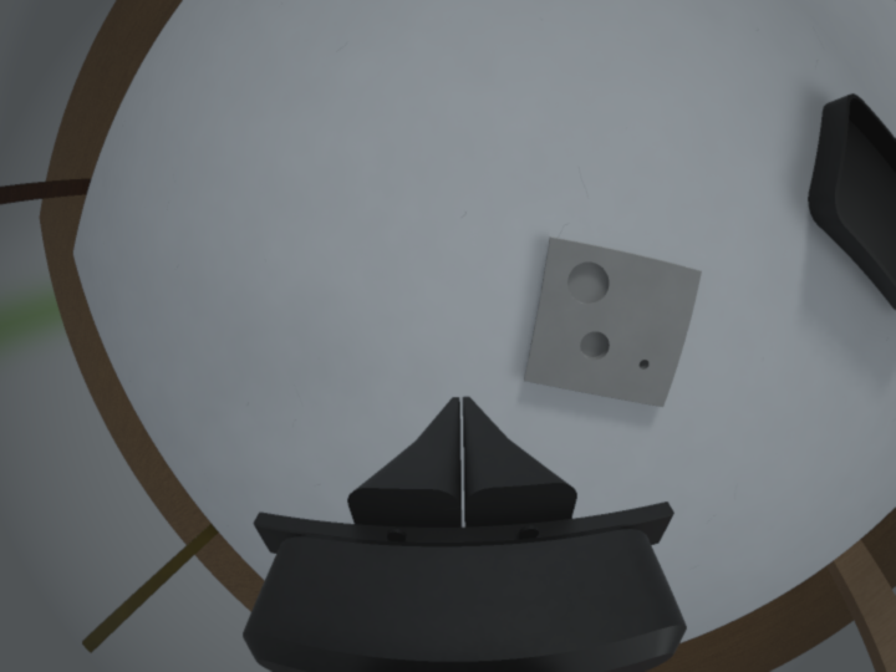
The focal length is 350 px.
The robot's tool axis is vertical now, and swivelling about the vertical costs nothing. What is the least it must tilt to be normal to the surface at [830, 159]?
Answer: 90 deg.
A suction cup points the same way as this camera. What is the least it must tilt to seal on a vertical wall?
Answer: 68 deg.
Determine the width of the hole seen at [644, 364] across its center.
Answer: 7 millimetres.
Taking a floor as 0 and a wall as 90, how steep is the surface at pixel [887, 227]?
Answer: 0 deg.
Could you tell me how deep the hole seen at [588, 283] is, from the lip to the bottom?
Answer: 4 millimetres.
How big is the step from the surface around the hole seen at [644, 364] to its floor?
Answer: 6 millimetres.
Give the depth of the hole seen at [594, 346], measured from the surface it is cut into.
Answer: 7 millimetres.
